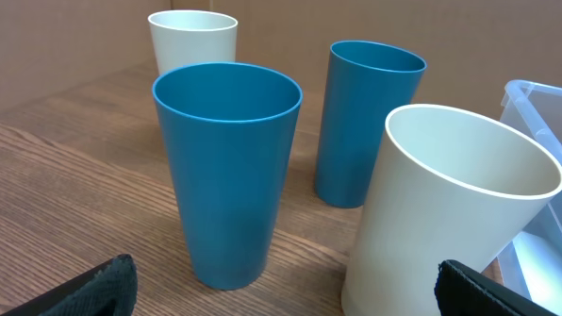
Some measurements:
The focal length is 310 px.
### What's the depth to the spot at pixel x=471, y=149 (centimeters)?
19.7 centimeters

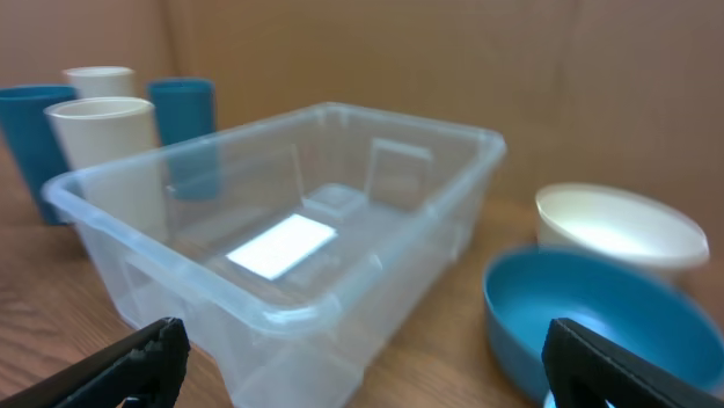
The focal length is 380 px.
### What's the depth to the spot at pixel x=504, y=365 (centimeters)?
29.0 centimeters

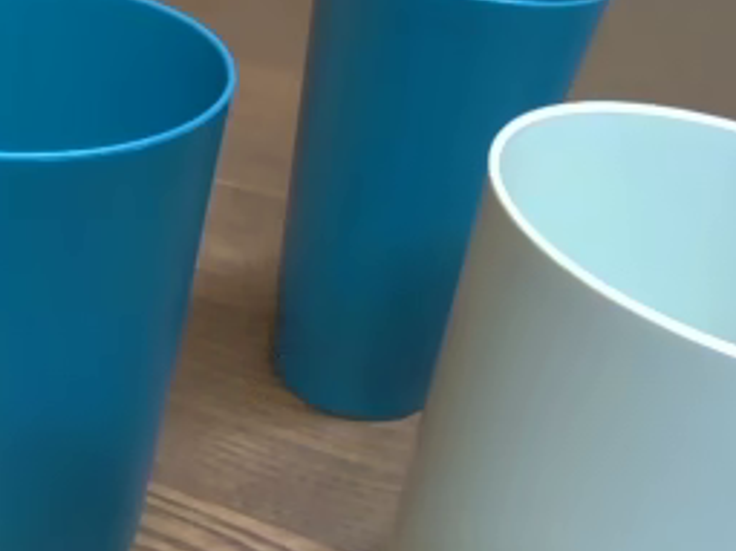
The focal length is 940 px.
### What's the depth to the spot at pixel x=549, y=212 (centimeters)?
21.6 centimeters

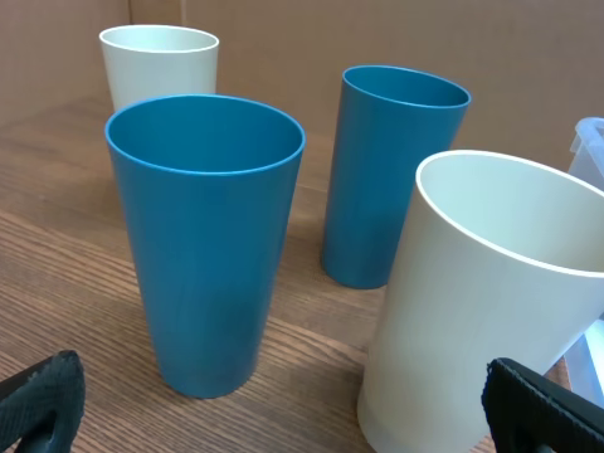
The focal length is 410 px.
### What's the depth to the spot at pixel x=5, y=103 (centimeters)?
50.9 centimeters

